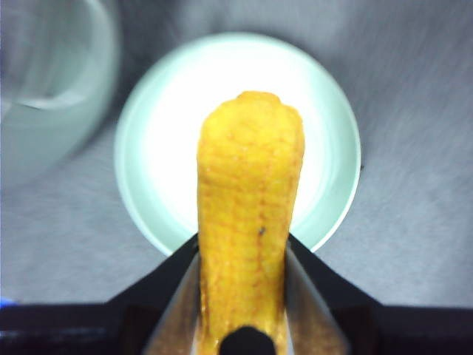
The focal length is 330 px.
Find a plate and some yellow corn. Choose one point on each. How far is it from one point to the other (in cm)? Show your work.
Plate: pixel (204, 73), depth: about 27.9 cm
Yellow corn: pixel (250, 153), depth: about 9.5 cm
Difference across the image: about 8.7 cm
Depth difference = 27.9 - 9.5 = 18.4 cm
Distance = sqrt(difference across the image^2 + depth difference^2) = sqrt(8.7^2 + 18.4^2) = 20.4 cm
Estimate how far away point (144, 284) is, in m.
0.09
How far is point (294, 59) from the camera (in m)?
0.27
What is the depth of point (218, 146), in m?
0.10
